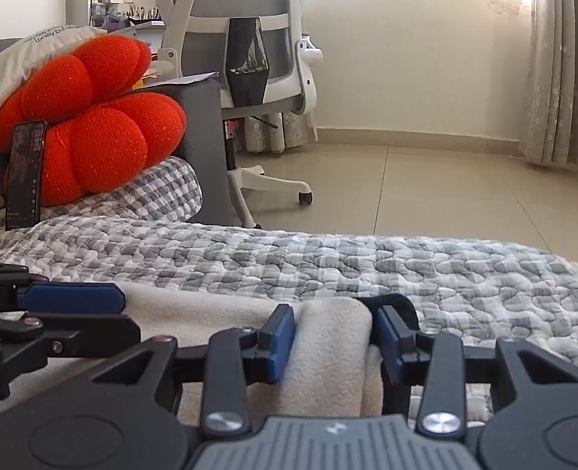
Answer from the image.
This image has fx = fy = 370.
the spot at pixel (289, 219) camera range: 52 inches
distance from the spot at pixel (55, 220) to the spot at pixel (319, 2): 80 inches
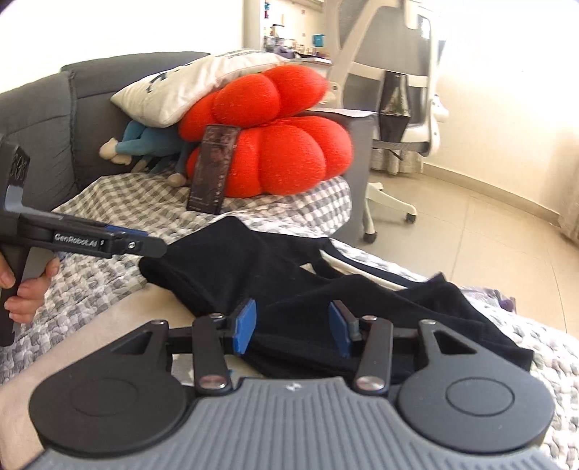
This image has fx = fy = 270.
the spot at pixel (208, 170) camera range: 17 inches
distance from the spot at pixel (342, 218) to the spot at pixel (464, 205): 50 inches
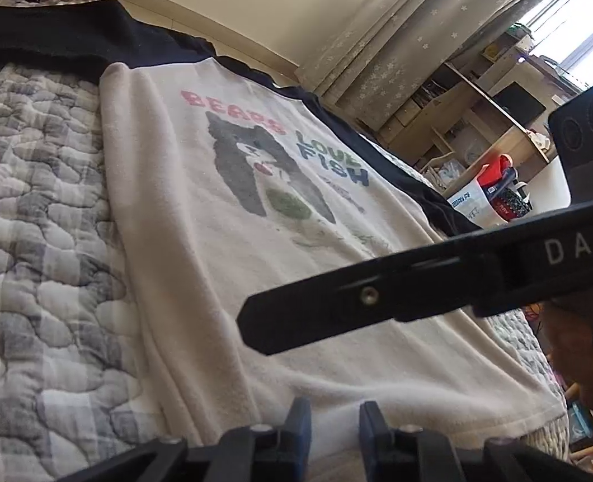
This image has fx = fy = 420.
the spot at pixel (353, 117) camera range: 99 inches
distance from the spot at pixel (122, 268) to the spot at pixel (577, 319): 7 inches
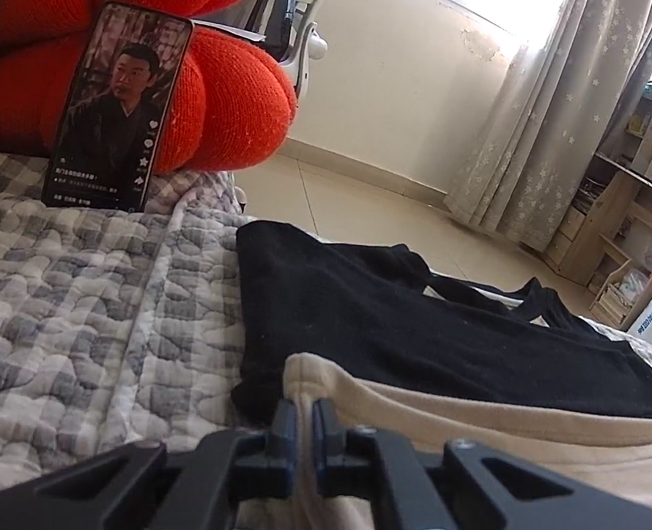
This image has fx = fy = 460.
the spot at pixel (102, 293) camera range: 9 inches
distance from the spot at pixel (102, 293) to the spot at pixel (86, 470): 7 inches
